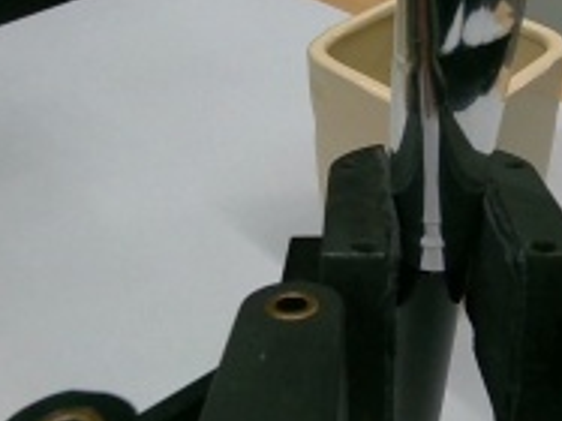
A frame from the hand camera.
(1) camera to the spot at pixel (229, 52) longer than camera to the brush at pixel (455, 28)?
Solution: yes
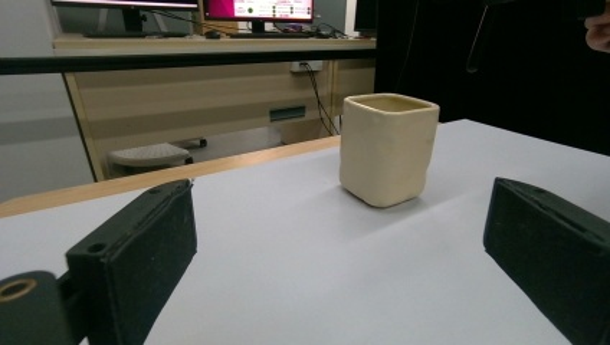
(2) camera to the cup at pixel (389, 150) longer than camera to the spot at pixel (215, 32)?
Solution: no
